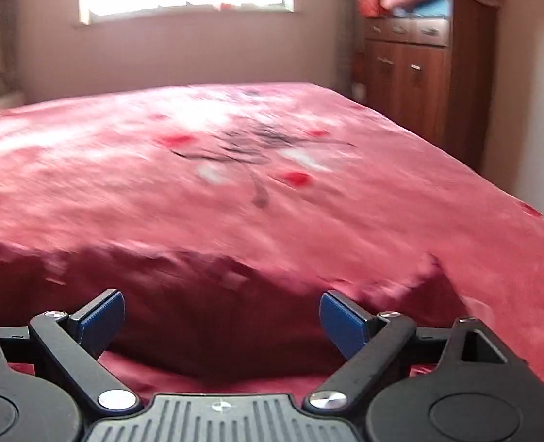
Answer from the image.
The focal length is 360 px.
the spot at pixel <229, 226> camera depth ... 32.0 cm
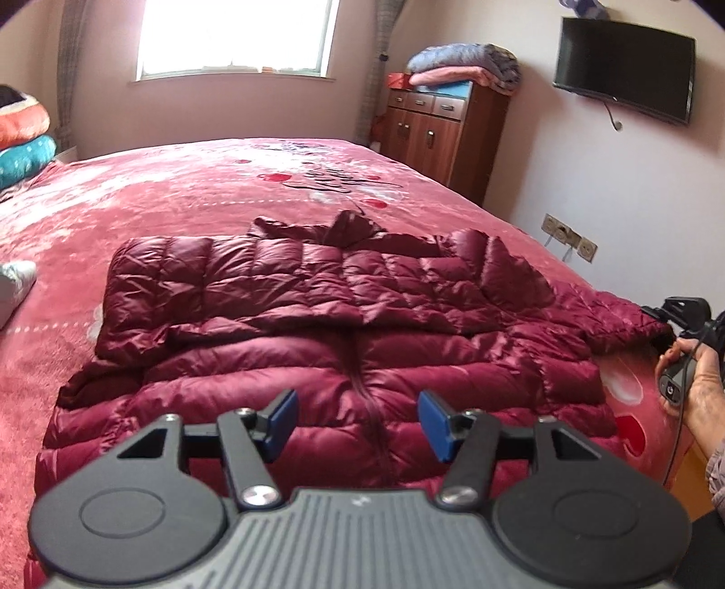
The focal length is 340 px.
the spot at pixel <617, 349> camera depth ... 33.7 cm
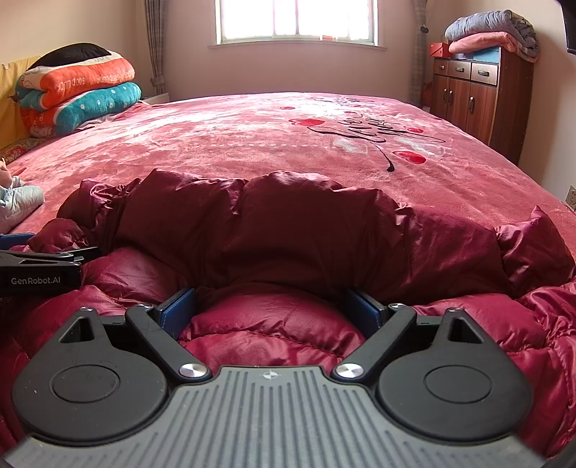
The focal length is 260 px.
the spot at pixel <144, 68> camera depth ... 170.9 cm
